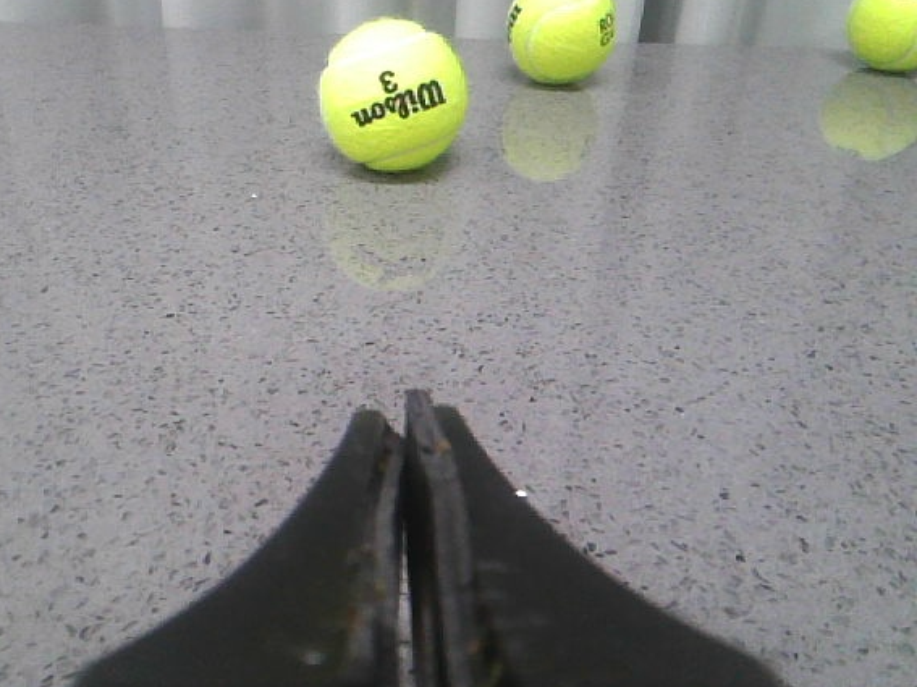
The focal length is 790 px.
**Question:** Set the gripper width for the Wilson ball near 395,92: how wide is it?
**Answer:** That'd be about 6.5 centimeters.

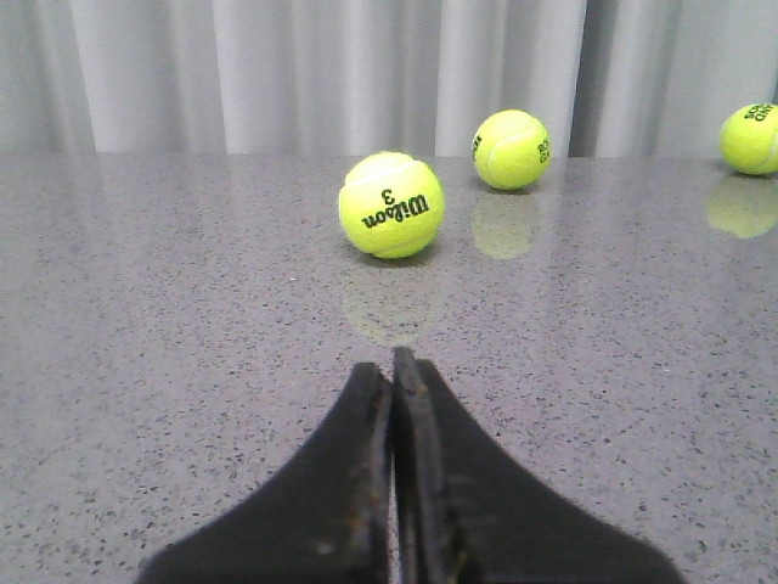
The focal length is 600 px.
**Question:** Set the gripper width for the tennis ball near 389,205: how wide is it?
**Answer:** That'd be about 6.3 centimeters.

